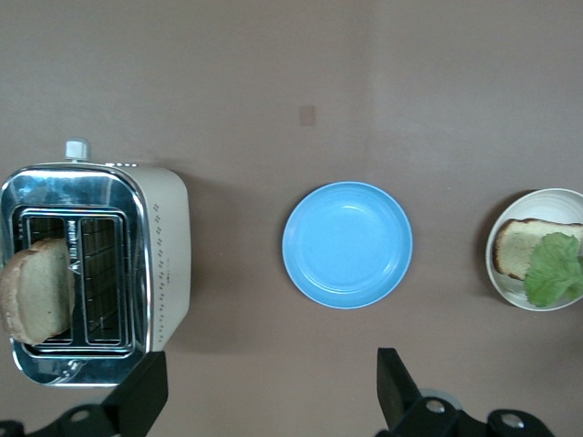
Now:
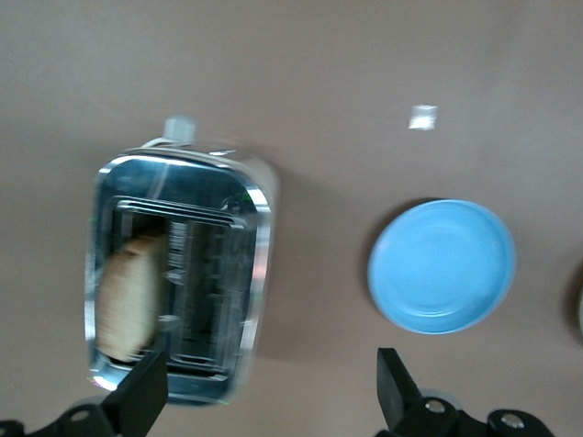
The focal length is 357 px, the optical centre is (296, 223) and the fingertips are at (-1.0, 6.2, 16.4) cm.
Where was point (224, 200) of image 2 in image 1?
[105, 197]
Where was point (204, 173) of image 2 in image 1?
[85, 176]
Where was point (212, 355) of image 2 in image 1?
[118, 336]
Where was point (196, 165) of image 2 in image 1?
[78, 171]
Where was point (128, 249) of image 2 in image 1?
[31, 248]
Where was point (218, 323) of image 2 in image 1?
[120, 306]
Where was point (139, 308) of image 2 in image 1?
[45, 297]
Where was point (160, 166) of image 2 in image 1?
[48, 176]
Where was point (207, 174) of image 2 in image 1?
[87, 177]
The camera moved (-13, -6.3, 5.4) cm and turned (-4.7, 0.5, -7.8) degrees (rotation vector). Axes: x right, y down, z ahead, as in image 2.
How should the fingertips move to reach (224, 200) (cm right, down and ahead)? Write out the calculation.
Match in image 1: (105, 197)
Lens distortion: small
With the camera's turn undone = (105, 197) rotated by (4.7, -0.5, 7.8) degrees = (106, 141)
Parallax in x = 106 - 224 = -118 px
Pixels from centre = 106 - 296 = -190 px
Depth = (focal length * move right - pixels from centre * move ahead) / parallax = (357 * (-13) - (-190) * 5.4) / (-118) = (-4641 - (-1026)) / (-118) = -3615 / (-118) = 30.6 cm
Right of the camera = (x - centre x) * depth / focal length = (224 - 296) * 30.6 / 357 = -6.2 cm
Down from the camera = (y - centre y) * depth / focal length = (200 - 223) * 30.6 / 357 = -2.0 cm
From the fingertips = (right, down, depth) - fingertips = (-6.2, -2.0, 30.6) - (-1.0, 6.2, 16.4) = (-5.2, -8.2, 14.2) cm
Between the fingers? no
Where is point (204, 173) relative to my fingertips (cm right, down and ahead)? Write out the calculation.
Match in image 1: (85, 176)
Lens distortion: small
With the camera's turn undone = (85, 176) rotated by (4.7, -0.5, 7.8) degrees = (88, 116)
Parallax in x = 88 - 204 = -116 px
Pixels from centre = 88 - 296 = -208 px
Depth = (focal length * move right - pixels from centre * move ahead) / parallax = (357 * (-13) - (-208) * 5.4) / (-116) = (-4641 - (-1123.2)) / (-116) = -3517.8 / (-116) = 30.3 cm
Right of the camera = (x - centre x) * depth / focal length = (204 - 296) * 30.3 / 357 = -7.8 cm
Down from the camera = (y - centre y) * depth / focal length = (173 - 223) * 30.3 / 357 = -4.2 cm
From the fingertips = (right, down, depth) - fingertips = (-7.8, -4.2, 30.3) - (-1.0, 6.2, 16.4) = (-6.8, -10.4, 13.9) cm
Between the fingers? no
